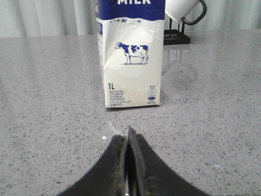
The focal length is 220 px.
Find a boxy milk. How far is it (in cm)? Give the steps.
Location: (131, 63)
Edges: (99, 54), (162, 54)
Size in pixels = 162 − 99 = 63 px
Real size ≈ 7.4 cm
Depth = focal length × real size ÷ size in pixels = 220 × 7.4 ÷ 63 = 25.8 cm
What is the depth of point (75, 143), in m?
0.23
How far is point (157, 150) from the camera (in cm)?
21.9
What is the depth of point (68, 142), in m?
0.23
